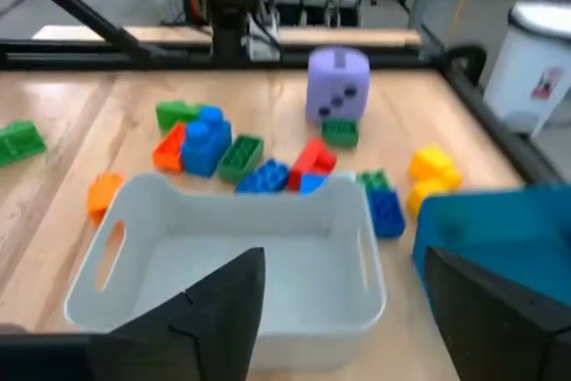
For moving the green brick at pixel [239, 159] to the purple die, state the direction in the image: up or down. up
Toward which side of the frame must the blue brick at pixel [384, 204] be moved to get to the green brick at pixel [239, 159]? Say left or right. left
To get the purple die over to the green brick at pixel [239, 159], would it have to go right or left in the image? left
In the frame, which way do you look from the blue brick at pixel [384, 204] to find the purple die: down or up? up
